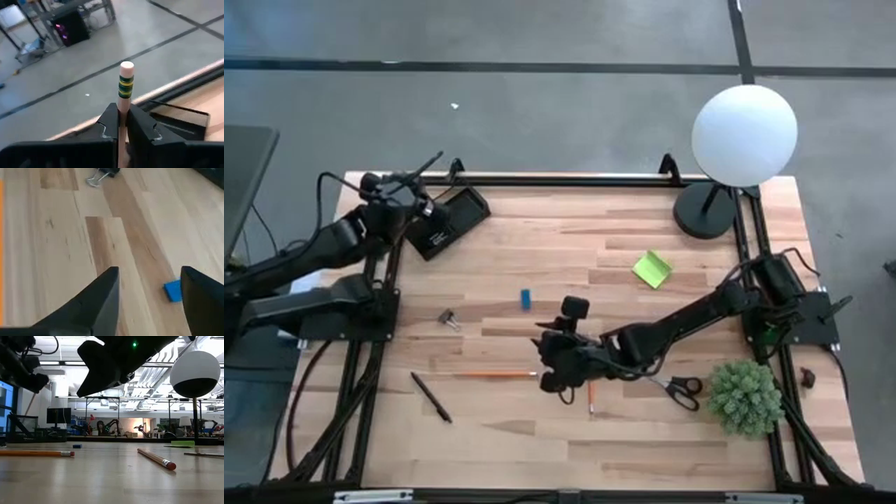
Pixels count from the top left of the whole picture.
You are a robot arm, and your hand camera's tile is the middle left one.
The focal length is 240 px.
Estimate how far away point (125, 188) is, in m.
0.319
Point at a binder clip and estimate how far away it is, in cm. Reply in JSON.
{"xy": [105, 168], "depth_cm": 31.6}
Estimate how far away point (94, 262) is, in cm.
23.5
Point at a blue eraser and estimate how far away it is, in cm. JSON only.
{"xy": [172, 290], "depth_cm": 24.3}
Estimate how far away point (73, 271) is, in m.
0.221
